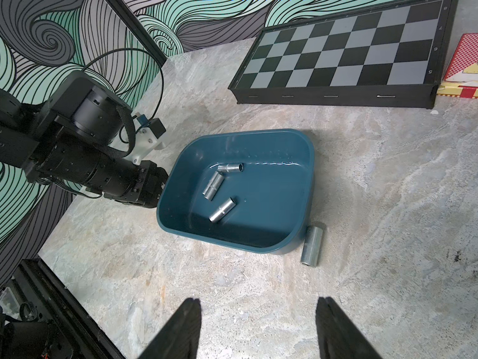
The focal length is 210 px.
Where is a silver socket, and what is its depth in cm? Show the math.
Position in the image: (229, 204)
Edge pixels: (210, 221), (233, 200)
Size in pixels = sqrt((233 - 210)**2 + (221 - 200)**2) = 31 px
Actual size ~ 4.8 cm
Depth = focal length * actual size / size in pixels = 210 * 4.8 / 31 = 32.5 cm
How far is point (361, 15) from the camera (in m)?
0.36
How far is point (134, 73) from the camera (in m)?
0.73
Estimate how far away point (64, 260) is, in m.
0.50
